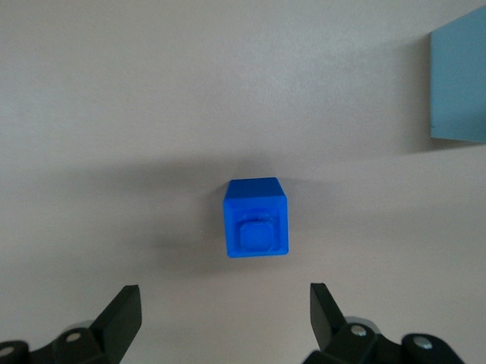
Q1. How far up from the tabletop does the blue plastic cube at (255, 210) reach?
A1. 7.0 cm

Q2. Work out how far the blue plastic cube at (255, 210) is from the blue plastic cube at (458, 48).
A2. 19.2 cm

